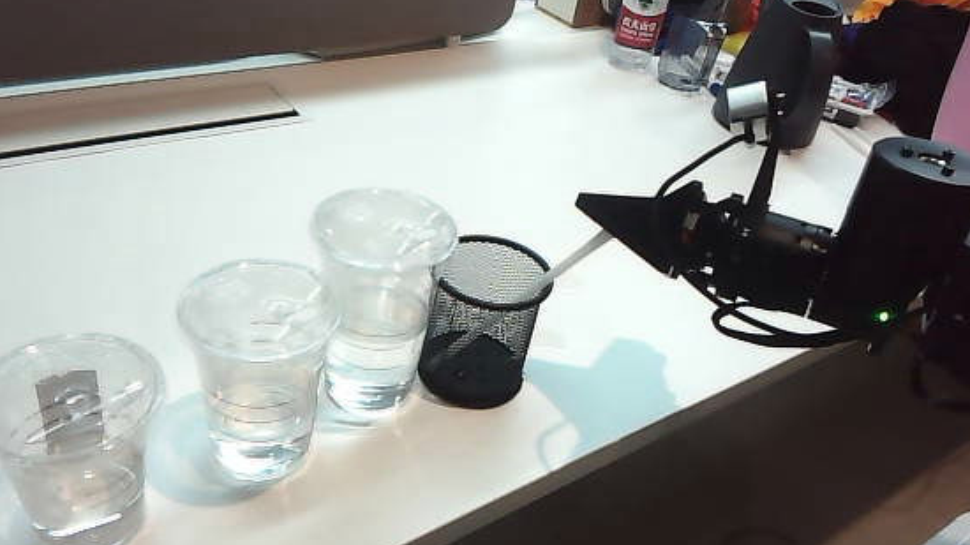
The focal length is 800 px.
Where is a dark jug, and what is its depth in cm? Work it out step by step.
Position in the image: (790, 52)
Edges: (746, 42), (829, 84)
Size in the image = sqrt((829 - 746)^2 + (84 - 42)^2) = 93 px
Real size ≈ 12.0 cm
Distance = focal length * real size / size in the image = 800 * 12.0 / 93 = 103.2 cm
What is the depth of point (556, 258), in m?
0.78
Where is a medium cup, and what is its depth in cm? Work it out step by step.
Position in the image: (60, 408)
Edges: (27, 345), (142, 517)
Size in the image = sqrt((142 - 27)^2 + (517 - 345)^2) = 207 px
Real size ≈ 12.1 cm
Distance = focal length * real size / size in the image = 800 * 12.1 / 207 = 46.8 cm
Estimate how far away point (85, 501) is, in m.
0.43
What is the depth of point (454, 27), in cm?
119.2
